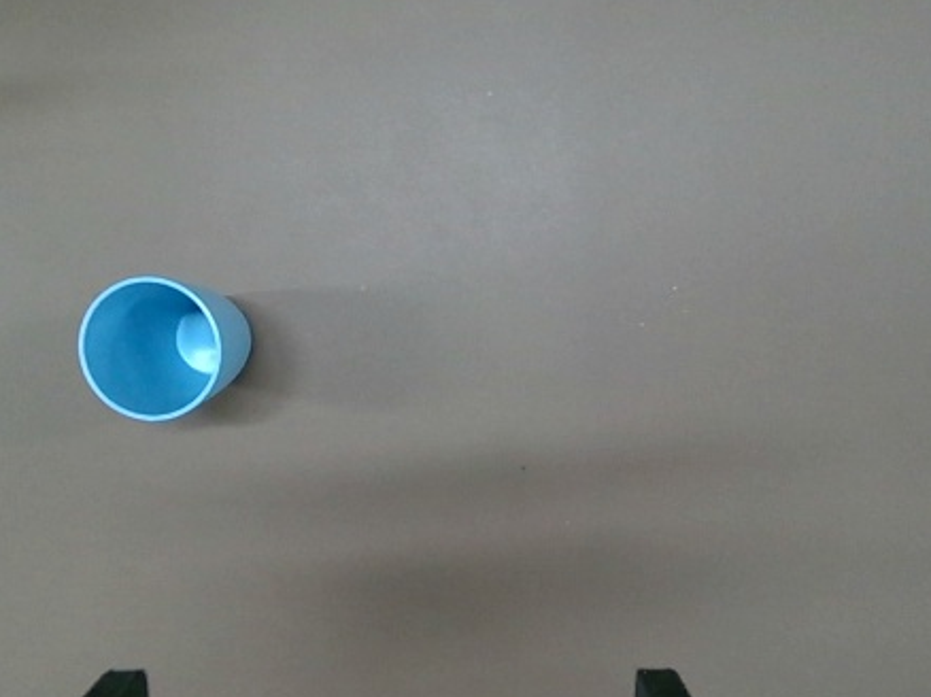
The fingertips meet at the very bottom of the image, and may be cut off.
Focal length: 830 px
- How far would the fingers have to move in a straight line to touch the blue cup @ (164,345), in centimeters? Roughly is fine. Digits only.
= 41
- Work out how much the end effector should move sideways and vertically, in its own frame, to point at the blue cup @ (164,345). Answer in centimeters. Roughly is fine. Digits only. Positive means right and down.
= (-17, -5)
